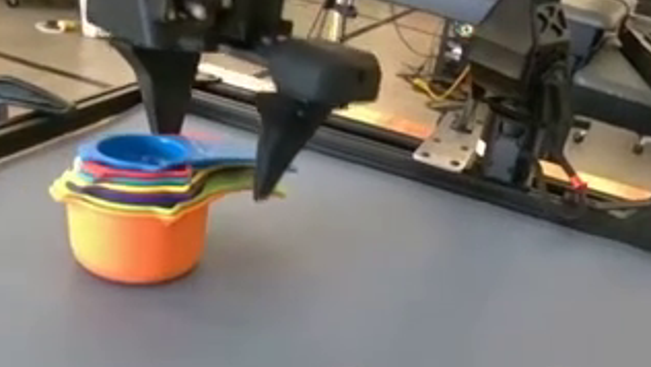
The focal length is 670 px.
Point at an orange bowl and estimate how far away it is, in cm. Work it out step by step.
Position in the image: (139, 248)
Endpoints: (71, 240), (202, 247)
Span in pixels = sqrt((202 - 71)^2 + (247 - 240)^2) = 131 px
Actual span ≈ 7.6 cm
Depth = focal length * actual span / span in pixels = 670 * 7.6 / 131 = 38.9 cm
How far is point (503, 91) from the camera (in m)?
0.593
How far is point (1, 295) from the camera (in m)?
0.374
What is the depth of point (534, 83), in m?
0.579
